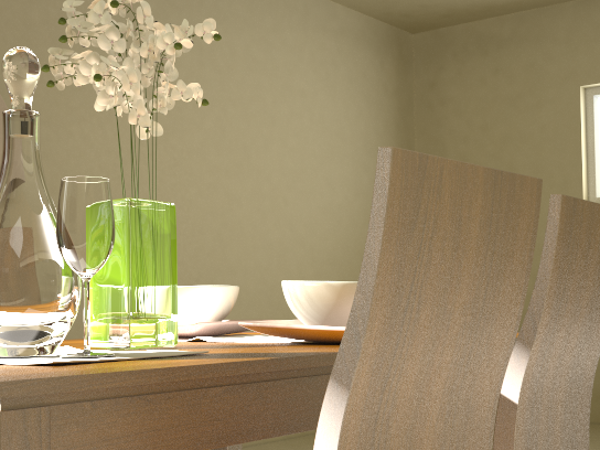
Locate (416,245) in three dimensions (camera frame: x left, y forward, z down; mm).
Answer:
(-124, 1039, 22)

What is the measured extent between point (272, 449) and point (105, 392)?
492 cm

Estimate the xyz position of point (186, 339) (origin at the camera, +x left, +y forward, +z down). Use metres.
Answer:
(0.23, 2.00, 0.23)

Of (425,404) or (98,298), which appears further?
(98,298)

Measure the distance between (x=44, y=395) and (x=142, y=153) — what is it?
4524mm

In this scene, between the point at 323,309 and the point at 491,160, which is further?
the point at 491,160

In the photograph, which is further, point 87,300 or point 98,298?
point 98,298

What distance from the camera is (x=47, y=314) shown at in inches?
51.1

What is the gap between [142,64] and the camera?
70.0 inches

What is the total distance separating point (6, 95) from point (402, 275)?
4083 millimetres

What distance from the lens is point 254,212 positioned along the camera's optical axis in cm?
614

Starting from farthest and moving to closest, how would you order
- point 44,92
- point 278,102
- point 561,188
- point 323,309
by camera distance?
point 561,188
point 278,102
point 44,92
point 323,309

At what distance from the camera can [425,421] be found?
1.14 meters

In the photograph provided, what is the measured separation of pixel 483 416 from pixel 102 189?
58 cm

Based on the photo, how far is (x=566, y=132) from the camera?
6965mm

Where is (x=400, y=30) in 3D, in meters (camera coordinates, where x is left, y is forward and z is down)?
(-0.79, 7.67, -1.51)

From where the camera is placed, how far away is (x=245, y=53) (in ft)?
20.3

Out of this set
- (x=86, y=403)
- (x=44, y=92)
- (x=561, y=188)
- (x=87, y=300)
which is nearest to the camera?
(x=86, y=403)

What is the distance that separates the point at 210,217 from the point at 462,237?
4761mm

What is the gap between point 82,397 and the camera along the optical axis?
1.02 m

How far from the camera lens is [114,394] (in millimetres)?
1054

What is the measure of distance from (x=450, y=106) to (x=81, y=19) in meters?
6.03

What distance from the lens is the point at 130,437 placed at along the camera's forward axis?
106cm
